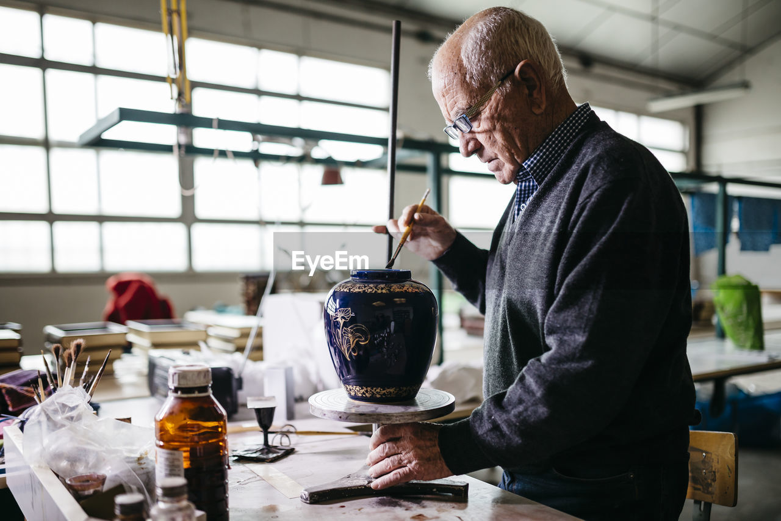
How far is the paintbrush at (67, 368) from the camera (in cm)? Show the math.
Opposite edges: (71, 344), (68, 385)
True span parallel to the image plane: about 7.9 cm
Span in pixels = sqrt((71 - 68)^2 + (385 - 344)^2) = 41 px
Focal length: about 590 px
Distance from the camera = focal length * true span / span in pixels = 590 * 7.9 / 41 = 113.7 cm
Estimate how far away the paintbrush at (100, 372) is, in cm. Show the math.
Opposite edges: (111, 349), (89, 395)
True span parallel to the image plane: about 10.1 cm
Span in pixels = sqrt((111 - 89)^2 + (395 - 349)^2) = 51 px
Distance from the camera = focal length * true span / span in pixels = 590 * 10.1 / 51 = 116.8 cm
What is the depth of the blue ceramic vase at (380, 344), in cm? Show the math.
Opposite edges: (381, 268), (381, 402)
True span parallel to the image plane: about 23.3 cm
Span in pixels = 402 - 268 = 134 px
Distance from the camera = focal length * true span / span in pixels = 590 * 23.3 / 134 = 102.6 cm
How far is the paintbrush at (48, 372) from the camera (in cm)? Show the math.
Opposite edges: (40, 351), (55, 390)
True span parallel to the image plane: about 8.0 cm
Span in pixels = sqrt((55 - 40)^2 + (390 - 351)^2) = 42 px
Distance from the camera = focal length * true span / span in pixels = 590 * 8.0 / 42 = 112.4 cm
